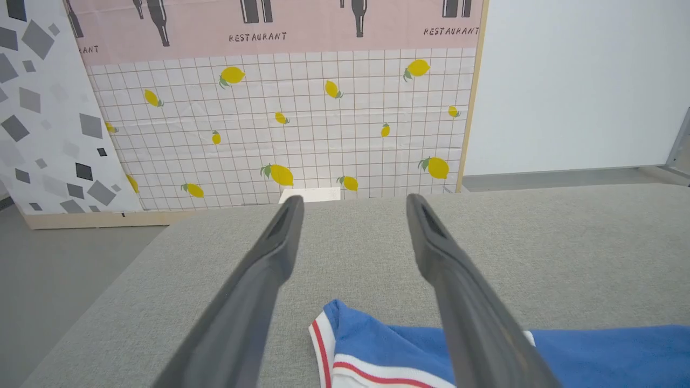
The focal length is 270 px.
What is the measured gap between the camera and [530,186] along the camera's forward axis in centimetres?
105.9

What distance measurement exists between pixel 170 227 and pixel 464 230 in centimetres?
46.9

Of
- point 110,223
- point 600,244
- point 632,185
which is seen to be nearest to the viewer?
point 600,244

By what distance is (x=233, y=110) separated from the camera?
2.724 ft

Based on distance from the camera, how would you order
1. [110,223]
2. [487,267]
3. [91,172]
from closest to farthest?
[487,267] → [91,172] → [110,223]

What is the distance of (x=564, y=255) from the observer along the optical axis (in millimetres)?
315

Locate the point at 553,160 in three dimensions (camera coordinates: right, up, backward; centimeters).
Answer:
(91.6, 10.5, -113.2)

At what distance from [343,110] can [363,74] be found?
122 mm

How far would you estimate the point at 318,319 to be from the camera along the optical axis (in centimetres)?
23.0

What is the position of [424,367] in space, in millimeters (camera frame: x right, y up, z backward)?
(61, -138, -197)

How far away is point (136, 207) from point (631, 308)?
128.6 cm

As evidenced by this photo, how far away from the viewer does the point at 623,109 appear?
1.036 m

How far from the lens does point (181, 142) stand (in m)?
0.871

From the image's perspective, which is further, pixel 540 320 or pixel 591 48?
pixel 591 48

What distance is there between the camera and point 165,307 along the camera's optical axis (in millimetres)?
285

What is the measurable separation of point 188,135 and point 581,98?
57.92 inches

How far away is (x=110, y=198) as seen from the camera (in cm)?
95.3

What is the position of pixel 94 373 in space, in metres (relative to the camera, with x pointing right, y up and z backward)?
(-0.227, -0.172, -0.225)

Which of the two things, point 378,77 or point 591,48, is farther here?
point 591,48

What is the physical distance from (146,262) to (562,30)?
1359mm

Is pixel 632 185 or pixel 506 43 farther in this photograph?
pixel 506 43

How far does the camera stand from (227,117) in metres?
0.839
